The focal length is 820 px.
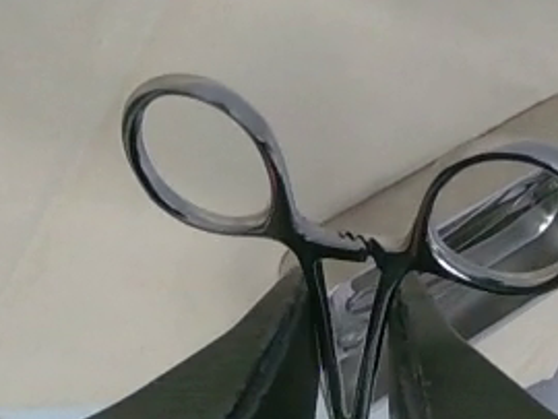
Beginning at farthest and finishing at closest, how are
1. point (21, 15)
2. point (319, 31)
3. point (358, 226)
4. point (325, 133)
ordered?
point (358, 226) > point (325, 133) > point (319, 31) > point (21, 15)

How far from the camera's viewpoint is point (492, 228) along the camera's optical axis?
1.796 feet

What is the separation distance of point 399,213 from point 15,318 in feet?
0.668

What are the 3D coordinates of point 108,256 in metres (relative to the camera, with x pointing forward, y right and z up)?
(0.393, -0.078, -0.022)

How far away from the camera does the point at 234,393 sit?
87 mm

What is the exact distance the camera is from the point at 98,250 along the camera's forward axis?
1.265 feet

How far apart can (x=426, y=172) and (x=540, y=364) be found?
0.398 m

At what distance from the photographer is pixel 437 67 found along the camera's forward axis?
16.53 inches

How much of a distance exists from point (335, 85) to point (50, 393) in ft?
0.707

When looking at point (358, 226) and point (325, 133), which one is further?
point (358, 226)

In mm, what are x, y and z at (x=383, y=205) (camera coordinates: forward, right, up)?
(460, 60, 2)

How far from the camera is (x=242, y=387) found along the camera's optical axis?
0.089 metres

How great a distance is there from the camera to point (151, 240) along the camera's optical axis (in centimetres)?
39.9

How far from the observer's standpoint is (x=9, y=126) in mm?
320

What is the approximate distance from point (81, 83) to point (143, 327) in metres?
0.160

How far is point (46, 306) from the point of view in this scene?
0.392 meters

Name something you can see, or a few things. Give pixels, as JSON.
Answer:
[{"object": "scissor-like ring-handled instrument", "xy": [327, 244]}]
